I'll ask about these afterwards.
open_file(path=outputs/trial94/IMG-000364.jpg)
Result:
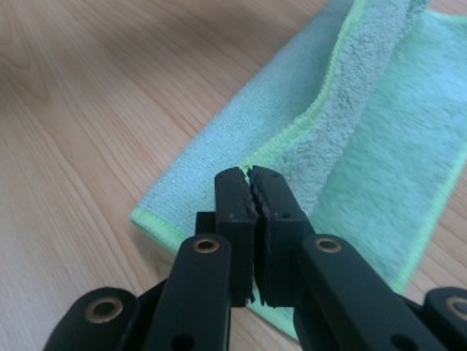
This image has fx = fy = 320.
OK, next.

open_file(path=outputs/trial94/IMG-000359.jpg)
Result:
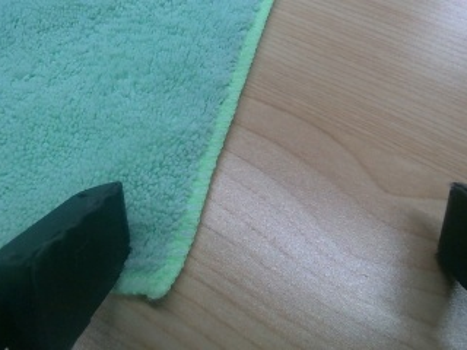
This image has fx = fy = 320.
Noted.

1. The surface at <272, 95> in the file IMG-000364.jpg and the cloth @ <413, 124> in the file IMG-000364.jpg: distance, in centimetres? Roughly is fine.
The distance is about 9 cm.
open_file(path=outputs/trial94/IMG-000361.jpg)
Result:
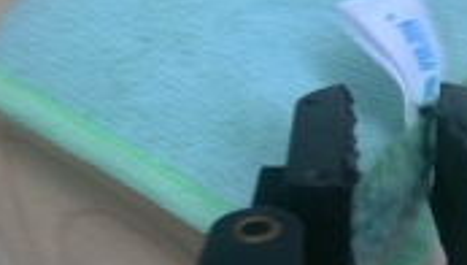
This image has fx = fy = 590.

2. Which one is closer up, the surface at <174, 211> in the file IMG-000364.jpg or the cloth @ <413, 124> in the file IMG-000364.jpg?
It's the surface at <174, 211> in the file IMG-000364.jpg.
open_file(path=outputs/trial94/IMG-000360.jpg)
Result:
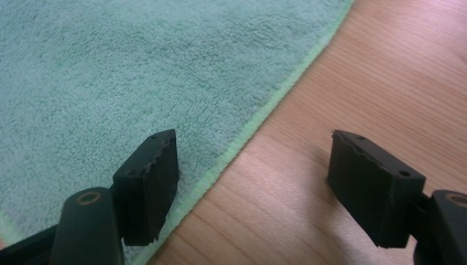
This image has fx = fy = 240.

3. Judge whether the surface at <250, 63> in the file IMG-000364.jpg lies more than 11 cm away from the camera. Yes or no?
Yes.
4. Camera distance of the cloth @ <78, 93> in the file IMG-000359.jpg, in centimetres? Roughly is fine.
Looks like 11 cm.
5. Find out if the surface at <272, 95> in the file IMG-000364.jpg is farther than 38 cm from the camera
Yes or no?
No.
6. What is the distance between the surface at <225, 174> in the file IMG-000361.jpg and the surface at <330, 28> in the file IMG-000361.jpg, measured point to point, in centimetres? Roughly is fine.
5 cm
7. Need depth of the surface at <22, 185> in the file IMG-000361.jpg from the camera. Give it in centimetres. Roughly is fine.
It's roughly 15 cm from the lens.
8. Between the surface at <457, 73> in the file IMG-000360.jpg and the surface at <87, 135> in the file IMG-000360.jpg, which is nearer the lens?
That would be the surface at <87, 135> in the file IMG-000360.jpg.
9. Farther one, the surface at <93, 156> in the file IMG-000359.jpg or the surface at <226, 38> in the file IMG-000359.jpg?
The surface at <226, 38> in the file IMG-000359.jpg is more distant.
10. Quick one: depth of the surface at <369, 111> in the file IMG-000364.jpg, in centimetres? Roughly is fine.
Roughly 20 cm.
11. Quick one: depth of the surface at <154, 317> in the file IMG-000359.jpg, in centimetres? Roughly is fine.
Depth: 9 cm.
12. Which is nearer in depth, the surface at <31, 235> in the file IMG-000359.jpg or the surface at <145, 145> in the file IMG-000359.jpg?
Pretty sure it's the surface at <31, 235> in the file IMG-000359.jpg.
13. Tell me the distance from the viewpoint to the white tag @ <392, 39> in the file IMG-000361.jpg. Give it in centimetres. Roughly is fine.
Looks like 11 cm.
